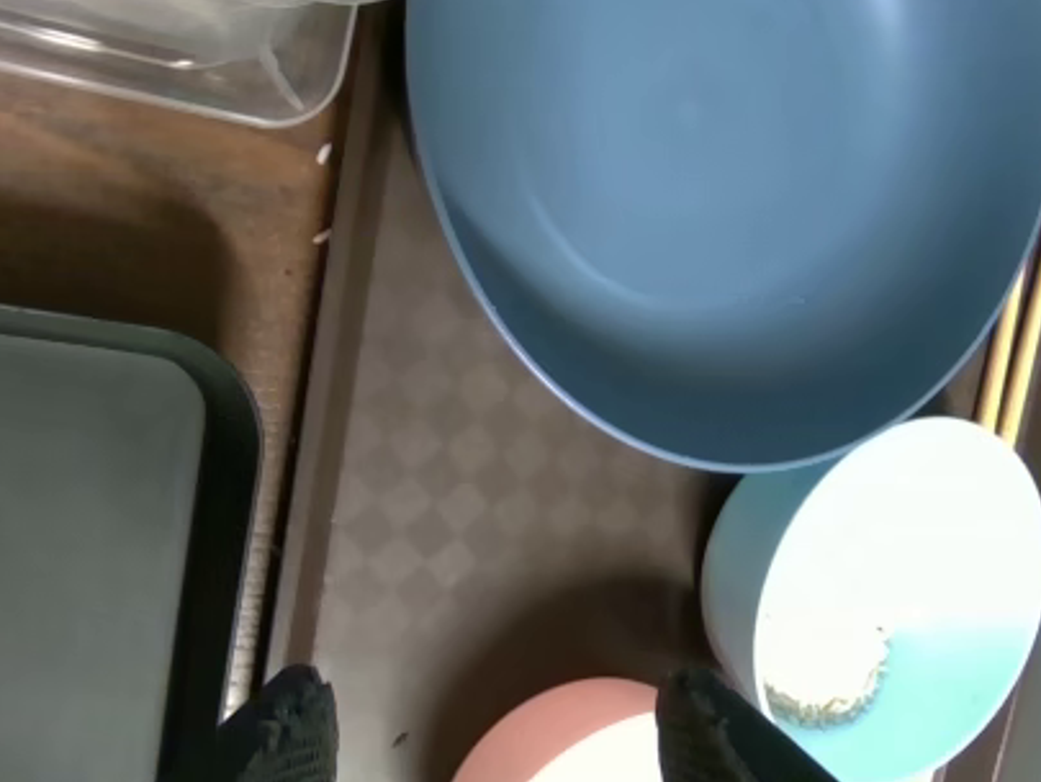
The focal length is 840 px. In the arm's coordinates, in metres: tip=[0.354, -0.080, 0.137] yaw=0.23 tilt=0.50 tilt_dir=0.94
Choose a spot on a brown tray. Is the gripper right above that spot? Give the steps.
Brown tray: at (497, 538)
Spot straight below the gripper: (284, 472)
Offset right in the image ≈ 0.063 m
Offset up in the image ≈ -0.025 m
Image right, in the arm's axes = (cos(yaw), sin(yaw)) = (cos(0.23), sin(0.23)) = (0.974, 0.228)
Image up, in the arm's axes = (-sin(yaw), cos(yaw)) = (-0.228, 0.974)
Move = offset right × image right + offset up × image up = 0.063 × (0.974, 0.228) + (-0.025) × (-0.228, 0.974) = (0.067, -0.010) m
New position = tip + move = (0.354, -0.080) + (0.067, -0.010) = (0.421, -0.090) m
Length of the move = √(0.067² + (-0.010)²) = 0.068 m
Lined up (within 0.02 m)? 0.068 ≥ 0.02, so no
